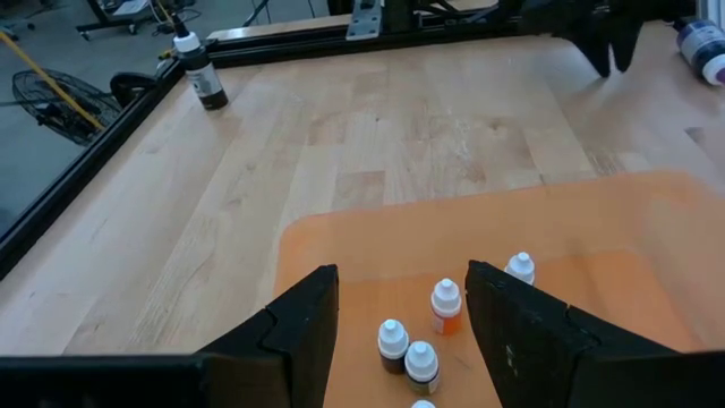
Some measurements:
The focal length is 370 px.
The point at (607, 111) closer than the point at (160, 117)? (Y/N)
Answer: Y.
Based on this photo, what's the distance between the point at (502, 68) and the point at (655, 228), in cm? No need to be exact. Write numbers in words.
Answer: Thirty centimetres.
Give me the range from the camera to the point at (212, 258). Measure in cm. No need to be exact. Write numbers in words.
Answer: Thirty-two centimetres.
